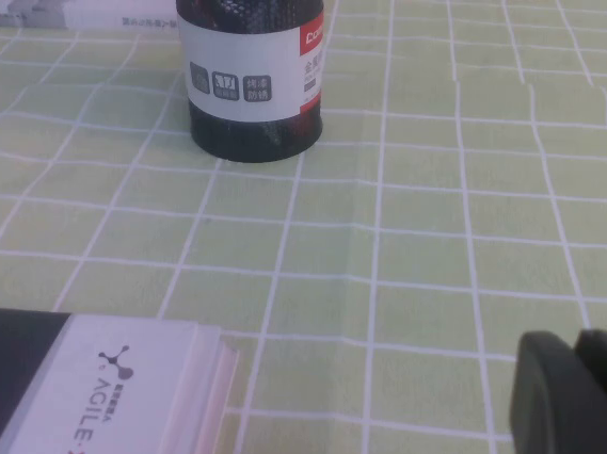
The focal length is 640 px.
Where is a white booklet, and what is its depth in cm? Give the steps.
Pixel: (104, 405)
Edges: (13, 413), (220, 413)
Span in pixels = 220 − 13 = 207 px
Real span ≈ 7.4 cm
Depth = focal length × real span ÷ span in pixels = 640 × 7.4 ÷ 207 = 22.9 cm
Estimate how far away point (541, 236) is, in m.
0.33
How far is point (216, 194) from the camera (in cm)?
35.6
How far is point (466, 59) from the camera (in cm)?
48.0
